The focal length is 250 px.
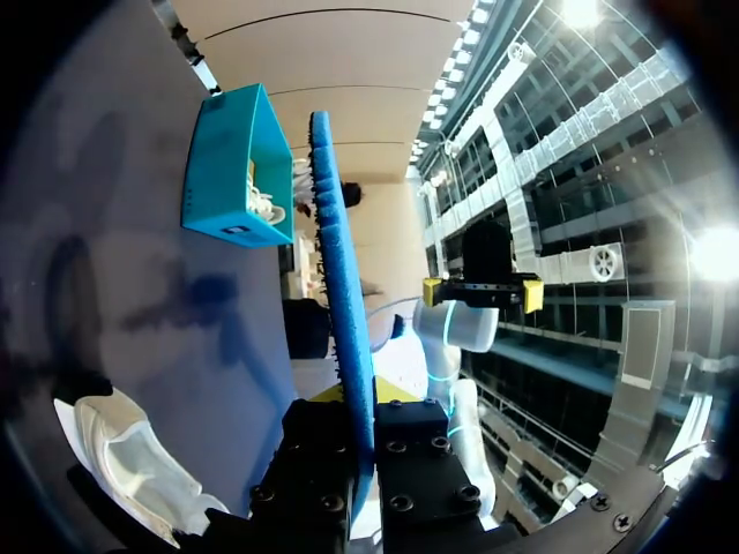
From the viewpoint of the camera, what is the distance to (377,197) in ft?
8.794

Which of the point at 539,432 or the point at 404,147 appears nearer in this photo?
the point at 404,147

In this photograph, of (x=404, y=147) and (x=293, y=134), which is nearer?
(x=293, y=134)

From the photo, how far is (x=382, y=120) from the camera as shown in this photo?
6.495ft

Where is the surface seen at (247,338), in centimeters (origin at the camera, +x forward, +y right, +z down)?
(61.0, -33.2, 15.5)

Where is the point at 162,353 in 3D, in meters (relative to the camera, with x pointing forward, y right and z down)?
(0.260, -0.309, 0.107)

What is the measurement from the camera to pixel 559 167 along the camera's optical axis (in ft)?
10.065

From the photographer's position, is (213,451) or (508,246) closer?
(508,246)

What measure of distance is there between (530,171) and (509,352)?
3916mm

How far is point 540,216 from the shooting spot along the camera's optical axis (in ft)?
13.013

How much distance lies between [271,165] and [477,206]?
18.403 ft

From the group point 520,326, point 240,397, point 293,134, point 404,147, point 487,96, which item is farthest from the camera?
point 520,326

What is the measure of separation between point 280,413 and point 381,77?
2.256m

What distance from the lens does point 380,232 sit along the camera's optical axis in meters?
2.567

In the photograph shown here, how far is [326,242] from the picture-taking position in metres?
0.066

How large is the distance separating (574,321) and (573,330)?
19.7cm

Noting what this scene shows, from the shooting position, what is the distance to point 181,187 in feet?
1.064

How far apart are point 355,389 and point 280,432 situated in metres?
0.867

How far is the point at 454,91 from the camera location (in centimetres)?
422.8

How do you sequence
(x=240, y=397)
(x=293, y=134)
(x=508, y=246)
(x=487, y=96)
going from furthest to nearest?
(x=487, y=96) → (x=293, y=134) → (x=240, y=397) → (x=508, y=246)

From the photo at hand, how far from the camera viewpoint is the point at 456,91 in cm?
421.7

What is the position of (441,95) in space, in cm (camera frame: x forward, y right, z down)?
(438.5, 179.4, -451.2)

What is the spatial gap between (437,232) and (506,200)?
2.859 m
